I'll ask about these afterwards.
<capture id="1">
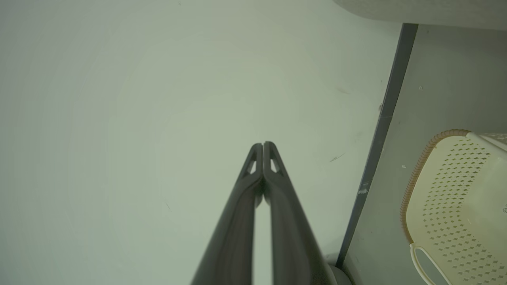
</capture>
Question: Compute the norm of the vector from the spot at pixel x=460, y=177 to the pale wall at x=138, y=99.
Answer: approximately 72.8 centimeters

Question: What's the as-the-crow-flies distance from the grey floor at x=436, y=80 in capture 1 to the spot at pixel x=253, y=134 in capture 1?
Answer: approximately 47.0 centimeters

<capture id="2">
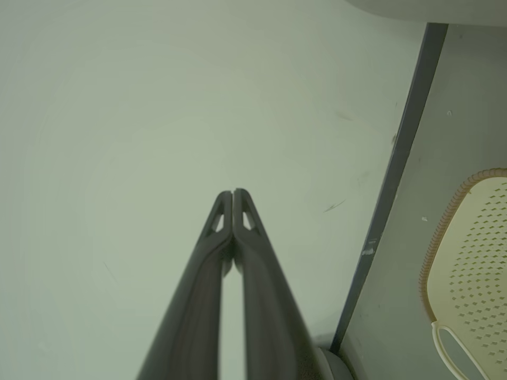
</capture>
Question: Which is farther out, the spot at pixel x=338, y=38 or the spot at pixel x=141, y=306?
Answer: the spot at pixel x=141, y=306

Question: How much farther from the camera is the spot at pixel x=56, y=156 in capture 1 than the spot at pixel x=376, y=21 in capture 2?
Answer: 8.1 centimeters

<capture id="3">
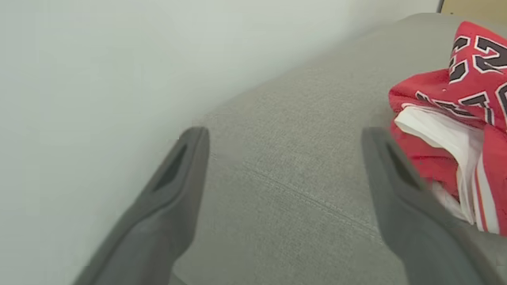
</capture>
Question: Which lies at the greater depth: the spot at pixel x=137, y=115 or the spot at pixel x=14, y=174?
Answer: the spot at pixel x=137, y=115

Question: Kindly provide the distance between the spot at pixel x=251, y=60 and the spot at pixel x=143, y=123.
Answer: approximately 23.8 centimeters

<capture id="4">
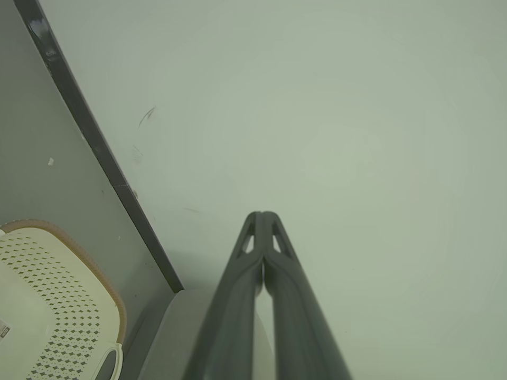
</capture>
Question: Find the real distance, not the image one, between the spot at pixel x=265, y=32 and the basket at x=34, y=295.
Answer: approximately 59.0 centimeters

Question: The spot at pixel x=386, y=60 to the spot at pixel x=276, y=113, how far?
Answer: approximately 21.0 centimeters

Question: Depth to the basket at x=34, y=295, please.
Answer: approximately 43.4 centimeters

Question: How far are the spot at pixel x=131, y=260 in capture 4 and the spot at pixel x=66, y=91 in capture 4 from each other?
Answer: approximately 43.4 centimeters

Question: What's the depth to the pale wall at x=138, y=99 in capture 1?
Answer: approximately 49.6 centimeters

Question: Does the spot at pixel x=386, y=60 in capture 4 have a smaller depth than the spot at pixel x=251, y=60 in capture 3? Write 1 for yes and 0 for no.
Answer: 1

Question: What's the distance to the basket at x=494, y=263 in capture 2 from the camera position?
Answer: approximately 43.8 centimeters

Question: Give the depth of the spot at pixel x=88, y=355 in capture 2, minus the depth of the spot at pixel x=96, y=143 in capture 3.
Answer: 39.2 centimeters

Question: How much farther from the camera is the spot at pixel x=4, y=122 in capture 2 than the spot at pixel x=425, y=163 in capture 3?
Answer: 9.0 centimeters

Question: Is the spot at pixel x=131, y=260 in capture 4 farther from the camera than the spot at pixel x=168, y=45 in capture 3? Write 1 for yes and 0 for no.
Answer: 1

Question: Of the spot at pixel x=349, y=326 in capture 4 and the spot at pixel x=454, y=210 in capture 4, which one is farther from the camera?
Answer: the spot at pixel x=349, y=326 in capture 4

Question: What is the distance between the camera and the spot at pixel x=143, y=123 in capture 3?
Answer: approximately 57.9 centimeters

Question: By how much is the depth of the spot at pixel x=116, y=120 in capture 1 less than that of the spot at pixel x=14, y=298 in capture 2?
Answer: 15.3 centimeters

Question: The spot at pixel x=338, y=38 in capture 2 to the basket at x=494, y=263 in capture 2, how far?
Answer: approximately 44.4 centimeters

